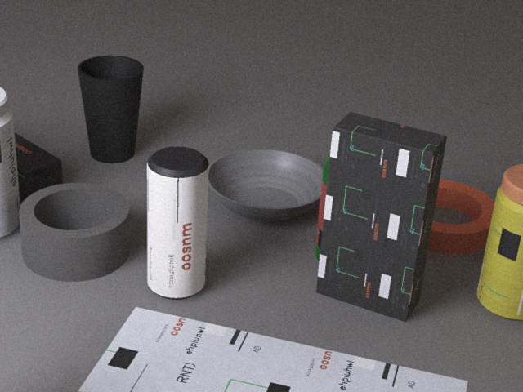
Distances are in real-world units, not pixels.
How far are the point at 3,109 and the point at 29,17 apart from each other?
0.64 meters

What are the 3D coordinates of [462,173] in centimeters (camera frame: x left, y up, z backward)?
(-23.4, 2.6, -113.9)

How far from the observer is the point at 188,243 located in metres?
0.86

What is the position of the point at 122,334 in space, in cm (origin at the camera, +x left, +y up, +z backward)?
(11.9, -11.9, -84.5)

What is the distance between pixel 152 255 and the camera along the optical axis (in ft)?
2.87

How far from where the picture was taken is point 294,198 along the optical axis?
1058 mm

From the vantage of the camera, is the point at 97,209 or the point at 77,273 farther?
the point at 97,209

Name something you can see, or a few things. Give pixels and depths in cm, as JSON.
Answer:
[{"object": "can", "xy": [176, 221], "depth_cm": 84.7}, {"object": "cup", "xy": [111, 105], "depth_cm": 106.8}]

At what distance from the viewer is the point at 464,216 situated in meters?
1.05

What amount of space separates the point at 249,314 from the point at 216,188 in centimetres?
19.7

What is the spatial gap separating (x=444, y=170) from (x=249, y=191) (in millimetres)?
241

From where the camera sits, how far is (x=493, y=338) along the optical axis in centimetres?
87.0

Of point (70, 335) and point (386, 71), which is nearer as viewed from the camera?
point (70, 335)

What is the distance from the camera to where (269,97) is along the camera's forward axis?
1296 mm

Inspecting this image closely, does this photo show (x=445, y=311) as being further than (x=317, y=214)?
No

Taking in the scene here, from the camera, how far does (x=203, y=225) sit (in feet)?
2.85

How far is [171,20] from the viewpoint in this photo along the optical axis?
1.53 m

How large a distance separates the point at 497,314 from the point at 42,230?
42.2 cm
